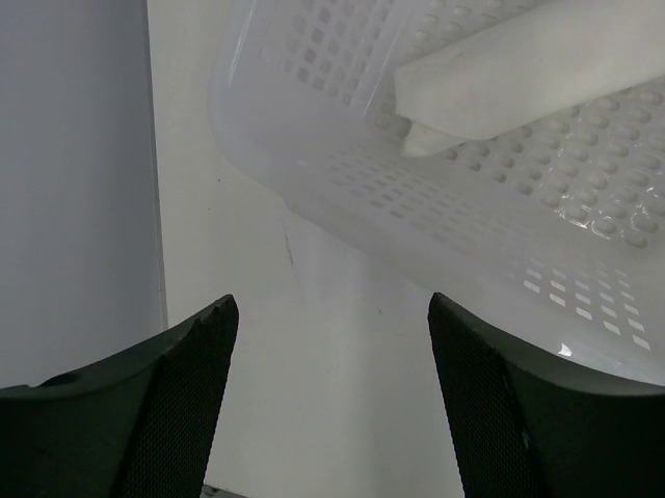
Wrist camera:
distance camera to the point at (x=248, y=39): 18 centimetres
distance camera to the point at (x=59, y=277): 33 centimetres
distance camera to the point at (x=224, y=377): 13 centimetres
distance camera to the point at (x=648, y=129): 20 centimetres
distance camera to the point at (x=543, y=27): 19 centimetres
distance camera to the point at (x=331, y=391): 30 centimetres
